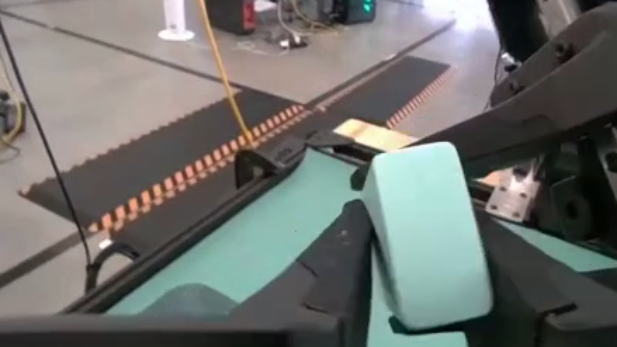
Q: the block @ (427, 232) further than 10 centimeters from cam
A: no
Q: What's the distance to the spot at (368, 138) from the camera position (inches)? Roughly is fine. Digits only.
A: 31
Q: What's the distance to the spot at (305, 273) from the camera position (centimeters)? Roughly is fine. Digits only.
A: 7
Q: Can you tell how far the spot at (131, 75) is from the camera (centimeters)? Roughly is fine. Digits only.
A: 327
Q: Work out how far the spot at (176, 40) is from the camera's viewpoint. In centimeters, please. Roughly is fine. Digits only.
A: 390
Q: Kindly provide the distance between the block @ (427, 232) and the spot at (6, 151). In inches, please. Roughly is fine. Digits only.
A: 110
